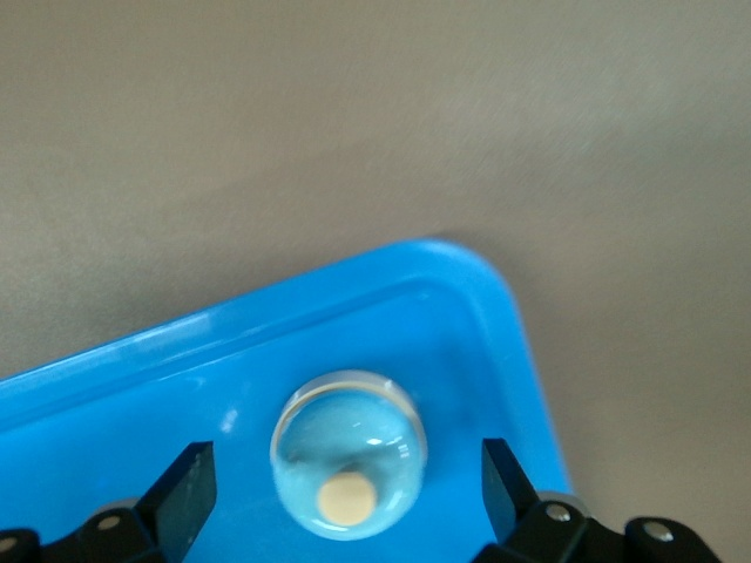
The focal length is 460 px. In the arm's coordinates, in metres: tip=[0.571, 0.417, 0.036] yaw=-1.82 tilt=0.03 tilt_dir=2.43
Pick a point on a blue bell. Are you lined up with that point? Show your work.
Blue bell: pixel (349, 441)
Where the gripper would land: (348, 448)
Offset right in the picture ≈ 0.000 m
Offset up in the picture ≈ 0.003 m
Picture right, in the arm's axes = (cos(yaw), sin(yaw)) = (cos(-1.82), sin(-1.82)) = (-0.247, -0.969)
Picture up, in the arm's axes = (-sin(yaw), cos(yaw)) = (0.969, -0.247)
Move = offset right × picture right + offset up × picture up = 0.000 × (-0.247, -0.969) + 0.003 × (0.969, -0.247) = (0.003, -0.001) m
Goal = tip + move = (0.571, 0.417) + (0.003, -0.001) = (0.574, 0.416) m
Length of the move = √(0.003² + (-0.001)²) = 0.003 m
Lined up (within 0.02 m)? 0.003 < 0.02, so yes
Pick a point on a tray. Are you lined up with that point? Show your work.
Tray: pixel (142, 387)
Where the gripper would land: (348, 448)
Offset right in the picture ≈ -0.091 m
Offset up in the picture ≈ 0.011 m
Picture right, in the arm's axes = (cos(yaw), sin(yaw)) = (cos(-1.82), sin(-1.82)) = (-0.247, -0.969)
Picture up, in the arm's axes = (-sin(yaw), cos(yaw)) = (0.969, -0.247)
Move = offset right × picture right + offset up × picture up = -0.091 × (-0.247, -0.969) + 0.011 × (0.969, -0.247) = (0.033, 0.085) m
Goal = tip + move = (0.571, 0.417) + (0.033, 0.085) = (0.604, 0.502) m
Length of the move = √(0.033² + 0.085²) = 0.091 m
Lined up (within 0.02 m)? 0.091 ≥ 0.02, so no
